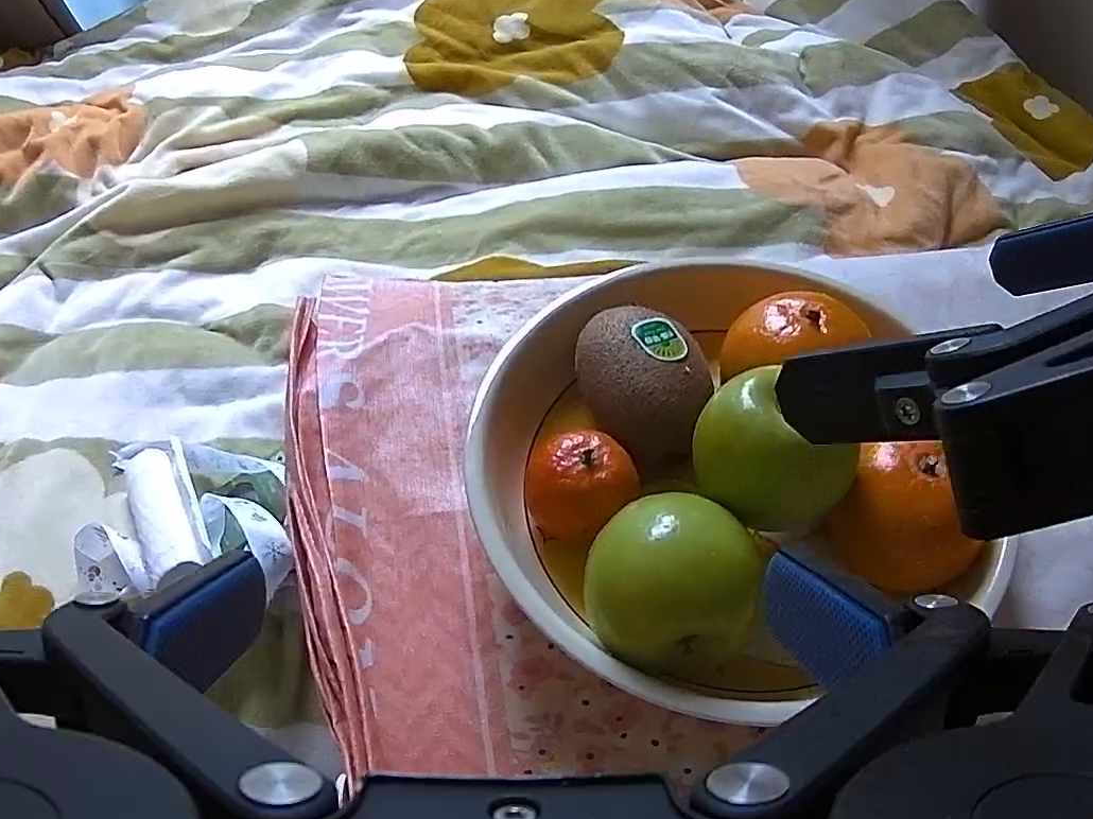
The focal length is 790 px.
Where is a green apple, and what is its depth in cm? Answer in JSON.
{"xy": [752, 463], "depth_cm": 22.4}
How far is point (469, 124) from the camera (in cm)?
79.9
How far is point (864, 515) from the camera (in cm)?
23.5
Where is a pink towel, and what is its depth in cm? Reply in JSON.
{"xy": [434, 678], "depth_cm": 24.5}
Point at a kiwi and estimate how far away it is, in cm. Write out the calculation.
Pixel: (641, 395)
Edge pixels: (609, 309), (683, 456)
Span in pixels = sqrt((683 - 609)^2 + (456 - 309)^2) = 165 px
Physical span ≈ 6.1 cm
Distance = focal length * physical span / span in pixels = 790 * 6.1 / 165 = 29.2 cm
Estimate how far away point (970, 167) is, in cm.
73.4
